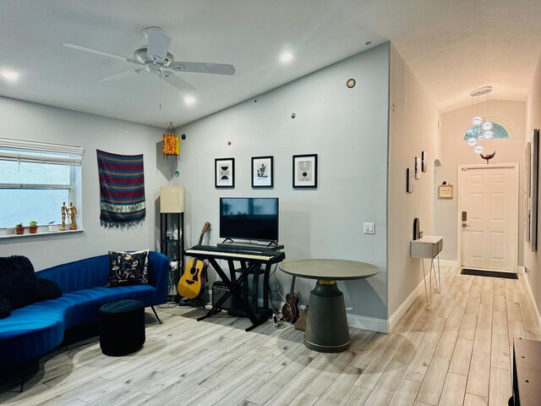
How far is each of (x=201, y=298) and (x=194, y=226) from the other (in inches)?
38.8

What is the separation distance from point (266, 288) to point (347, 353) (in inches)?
48.4

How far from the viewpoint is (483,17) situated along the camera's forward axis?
3.24m

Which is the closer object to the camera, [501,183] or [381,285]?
[381,285]

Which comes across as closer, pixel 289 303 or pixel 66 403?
pixel 66 403

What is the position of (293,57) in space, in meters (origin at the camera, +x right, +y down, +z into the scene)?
(0.23, -1.43, 3.54)

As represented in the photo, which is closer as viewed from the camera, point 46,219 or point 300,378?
point 300,378

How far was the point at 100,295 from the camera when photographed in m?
3.62

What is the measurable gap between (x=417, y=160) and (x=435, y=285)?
2101 mm

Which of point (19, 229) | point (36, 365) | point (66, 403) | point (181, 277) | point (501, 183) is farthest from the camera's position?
point (501, 183)

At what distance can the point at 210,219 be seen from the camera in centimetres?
486

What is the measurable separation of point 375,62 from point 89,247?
382 centimetres

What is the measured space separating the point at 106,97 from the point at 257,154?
178 centimetres

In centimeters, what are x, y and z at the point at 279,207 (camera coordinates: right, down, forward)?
(11, 6, 432)

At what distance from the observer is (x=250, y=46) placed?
3150mm

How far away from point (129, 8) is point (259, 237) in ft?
8.38

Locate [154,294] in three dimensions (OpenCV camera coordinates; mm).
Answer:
(-1284, 1014, 3992)

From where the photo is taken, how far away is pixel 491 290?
5.38m

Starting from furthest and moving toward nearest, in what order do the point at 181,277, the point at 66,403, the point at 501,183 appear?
the point at 501,183 → the point at 181,277 → the point at 66,403

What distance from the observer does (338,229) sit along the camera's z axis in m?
3.91

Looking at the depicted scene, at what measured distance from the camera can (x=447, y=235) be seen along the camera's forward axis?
706 centimetres

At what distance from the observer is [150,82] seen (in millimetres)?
3615

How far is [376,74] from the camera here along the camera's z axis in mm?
3682
